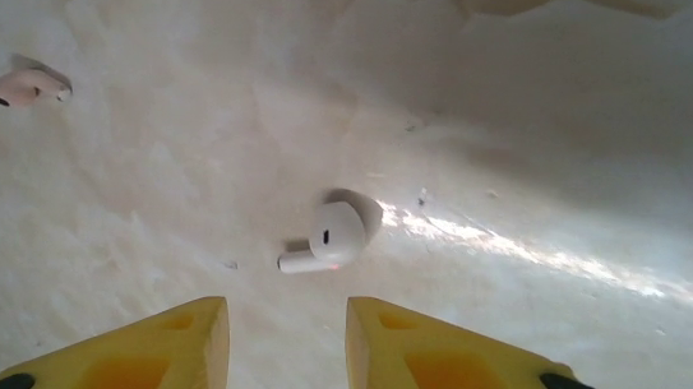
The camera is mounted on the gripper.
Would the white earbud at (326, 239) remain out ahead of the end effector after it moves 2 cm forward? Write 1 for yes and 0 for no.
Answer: 1
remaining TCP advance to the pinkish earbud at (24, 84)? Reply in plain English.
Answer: Moving straight along its axis, the tool tip reaches the level of the pinkish earbud at (24, 84) after 11.0 cm.
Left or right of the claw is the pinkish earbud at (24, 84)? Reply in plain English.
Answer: To center on the pinkish earbud at (24, 84), the arm must translate left.
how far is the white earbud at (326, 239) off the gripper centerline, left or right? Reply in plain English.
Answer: Relative to the jaws, the side-to-side position of the white earbud at (326, 239) is 1.1 cm to the right.
